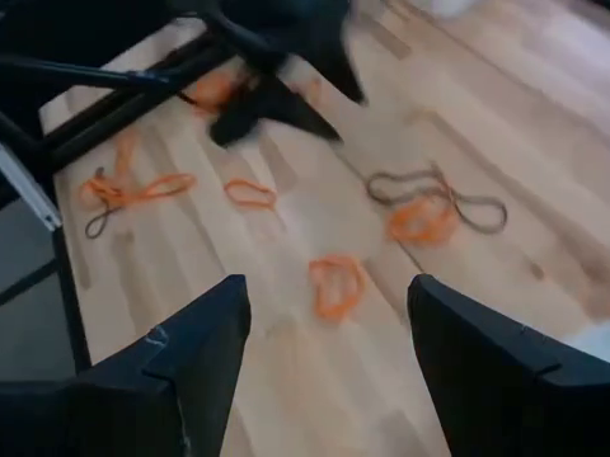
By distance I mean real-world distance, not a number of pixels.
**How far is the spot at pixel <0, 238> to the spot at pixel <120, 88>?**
1760mm

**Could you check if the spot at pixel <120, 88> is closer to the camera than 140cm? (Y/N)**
Y

